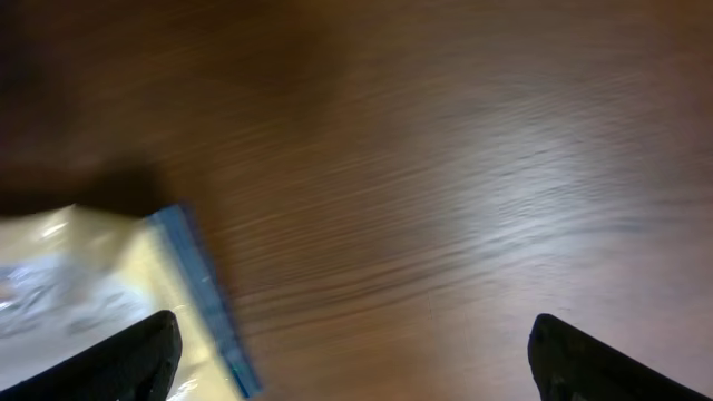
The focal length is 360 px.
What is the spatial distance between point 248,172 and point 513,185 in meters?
0.115

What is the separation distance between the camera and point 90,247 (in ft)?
0.518

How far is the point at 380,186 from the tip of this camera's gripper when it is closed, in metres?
0.074

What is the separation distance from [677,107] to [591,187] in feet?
0.149

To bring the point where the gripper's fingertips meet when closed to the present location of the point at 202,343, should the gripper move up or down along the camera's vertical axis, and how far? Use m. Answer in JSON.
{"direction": "down", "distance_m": 0.042}

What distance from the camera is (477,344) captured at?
0.210 meters

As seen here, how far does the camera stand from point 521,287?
0.192 metres

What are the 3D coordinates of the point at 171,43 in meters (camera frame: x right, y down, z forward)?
(-0.063, -0.053, 0.124)

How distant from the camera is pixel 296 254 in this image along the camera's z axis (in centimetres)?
16.9

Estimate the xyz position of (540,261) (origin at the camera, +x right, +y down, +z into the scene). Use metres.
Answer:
(0.096, 0.032, 0.184)

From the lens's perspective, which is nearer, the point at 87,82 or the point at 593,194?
the point at 87,82

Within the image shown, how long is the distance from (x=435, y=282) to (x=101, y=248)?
0.513 ft

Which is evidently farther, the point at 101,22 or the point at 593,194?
the point at 593,194

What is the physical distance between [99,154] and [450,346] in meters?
0.199

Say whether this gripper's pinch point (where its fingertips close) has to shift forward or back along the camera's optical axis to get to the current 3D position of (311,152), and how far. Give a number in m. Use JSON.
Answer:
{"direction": "forward", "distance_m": 0.051}

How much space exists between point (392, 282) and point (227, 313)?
85mm

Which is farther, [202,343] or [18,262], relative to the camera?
[202,343]

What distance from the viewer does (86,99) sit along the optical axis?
0.129m

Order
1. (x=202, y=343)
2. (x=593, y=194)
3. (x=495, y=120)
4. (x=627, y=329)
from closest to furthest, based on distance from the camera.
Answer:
(x=495, y=120), (x=593, y=194), (x=202, y=343), (x=627, y=329)

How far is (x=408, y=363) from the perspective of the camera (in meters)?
0.212

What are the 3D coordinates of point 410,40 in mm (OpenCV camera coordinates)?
(21, -57, 130)

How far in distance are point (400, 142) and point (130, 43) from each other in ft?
0.338

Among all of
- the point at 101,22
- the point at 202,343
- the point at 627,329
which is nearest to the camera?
the point at 101,22

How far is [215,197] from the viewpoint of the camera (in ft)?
0.498

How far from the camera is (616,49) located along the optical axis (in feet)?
0.453

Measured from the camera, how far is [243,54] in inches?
5.00

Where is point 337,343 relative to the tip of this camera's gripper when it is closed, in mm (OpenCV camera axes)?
(-9, 45, 105)
